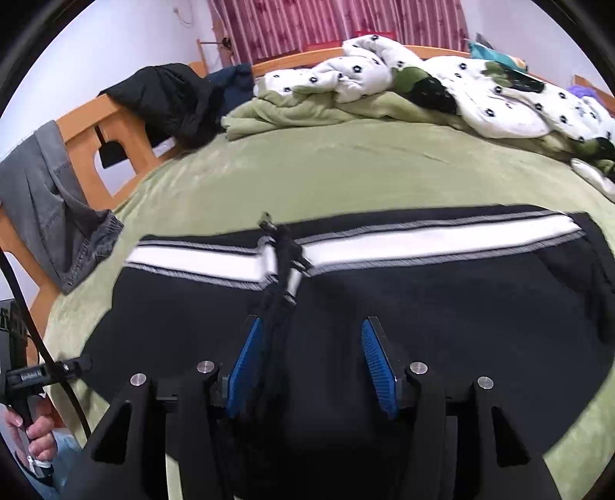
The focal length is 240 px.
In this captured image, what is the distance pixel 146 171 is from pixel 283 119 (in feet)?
1.668

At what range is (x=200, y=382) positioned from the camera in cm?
6.4

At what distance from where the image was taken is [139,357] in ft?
0.592

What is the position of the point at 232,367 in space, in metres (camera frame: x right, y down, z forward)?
(-0.028, 0.038, 0.075)

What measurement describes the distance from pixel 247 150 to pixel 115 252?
0.419 m

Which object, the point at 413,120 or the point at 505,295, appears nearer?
the point at 505,295

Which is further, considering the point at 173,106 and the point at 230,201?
the point at 173,106

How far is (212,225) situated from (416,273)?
0.291 metres

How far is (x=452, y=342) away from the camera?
14.4 centimetres

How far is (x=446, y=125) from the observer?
1.618ft

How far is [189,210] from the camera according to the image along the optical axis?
0.401 m

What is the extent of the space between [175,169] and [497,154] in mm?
898

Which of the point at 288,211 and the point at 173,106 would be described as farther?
the point at 173,106

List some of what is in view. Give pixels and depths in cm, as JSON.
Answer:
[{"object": "green bed", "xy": [327, 173], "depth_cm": 37.9}]

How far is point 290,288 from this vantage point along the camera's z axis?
21.0cm

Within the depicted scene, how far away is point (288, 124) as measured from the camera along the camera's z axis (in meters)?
0.629

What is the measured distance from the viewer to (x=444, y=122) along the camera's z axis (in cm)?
48.8

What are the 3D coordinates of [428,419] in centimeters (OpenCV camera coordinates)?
(3.3, 4.5, 5.0)
